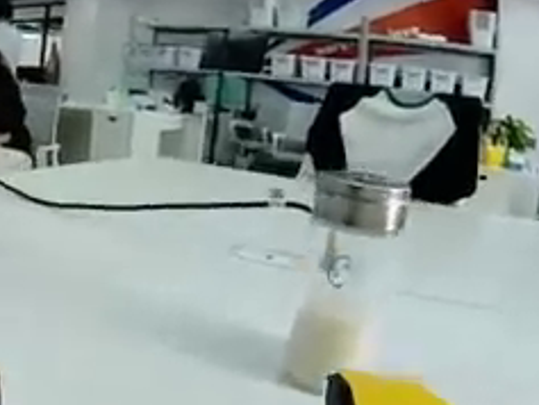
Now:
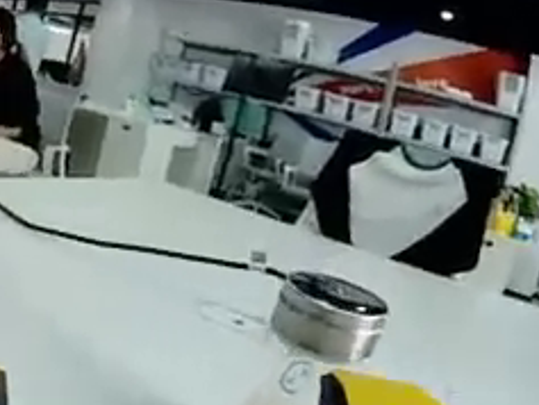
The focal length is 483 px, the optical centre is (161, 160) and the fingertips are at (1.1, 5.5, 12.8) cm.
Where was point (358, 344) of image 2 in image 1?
[391, 214]
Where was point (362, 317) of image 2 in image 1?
[391, 189]
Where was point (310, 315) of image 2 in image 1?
[342, 195]
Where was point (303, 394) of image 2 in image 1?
[349, 286]
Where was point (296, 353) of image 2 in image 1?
[338, 237]
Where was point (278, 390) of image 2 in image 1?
[326, 287]
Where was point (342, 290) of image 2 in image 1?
[367, 176]
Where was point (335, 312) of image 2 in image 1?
[366, 188]
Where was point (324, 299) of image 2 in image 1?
[353, 180]
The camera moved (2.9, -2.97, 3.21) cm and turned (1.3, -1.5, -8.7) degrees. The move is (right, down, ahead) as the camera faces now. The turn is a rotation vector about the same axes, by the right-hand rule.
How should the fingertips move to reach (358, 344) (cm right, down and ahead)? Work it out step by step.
Same point in image 1: (391, 214)
Lens distortion: too large to triangulate
Depth ~ 18.9 cm
Right of the camera ~ 8.6 cm
Down from the camera ~ 8.1 cm
From the fingertips = (right, down, depth) - fingertips = (8.6, 8.1, 18.9) - (1.1, 5.5, 12.8) = (7.5, 2.6, 6.1) cm
Is that point where the fingertips would close? no
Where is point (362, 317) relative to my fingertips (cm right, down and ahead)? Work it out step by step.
Same point in image 1: (391, 189)
Lens distortion: too large to triangulate
Depth ~ 18.8 cm
Right of the camera ~ 8.7 cm
Down from the camera ~ 6.8 cm
From the fingertips = (right, down, depth) - fingertips = (8.7, 6.8, 18.8) - (1.1, 5.5, 12.8) = (7.6, 1.3, 6.0) cm
Is that point where the fingertips would close? no
